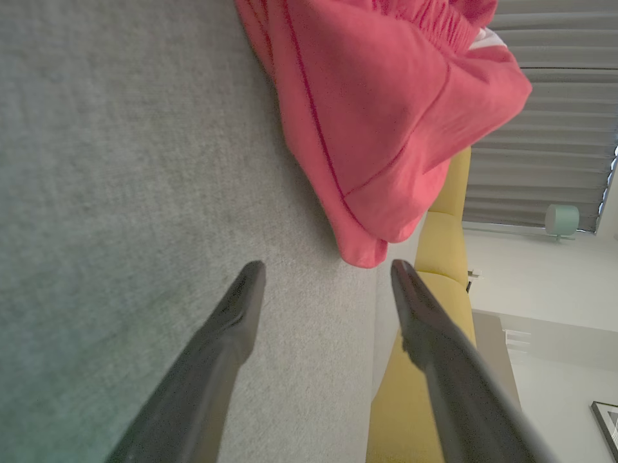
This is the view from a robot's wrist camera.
How far off is the surface at (458, 238) from whoever took this picture? I need it in centimeters. Number only. 224.4
How far does the surface at (451, 442) sit from the surface at (437, 245)? I need it in centimeters. Number only. 216.9
please estimate depth for the surface at (184, 68)
I need it in centimeters. Number only. 9.0
How far do you reckon the surface at (458, 238) is from the surface at (357, 417)? I need it in centimeters. Number only. 218.5
Would you say the surface at (357, 417) or the surface at (433, 271) is farther from the camera? surface at (433, 271)
Work out which of the surface at (255, 247) and the surface at (437, 245) is closer to the camera. surface at (255, 247)
Camera distance of the surface at (451, 442)? I need it in centimeters. Number only. 5.8
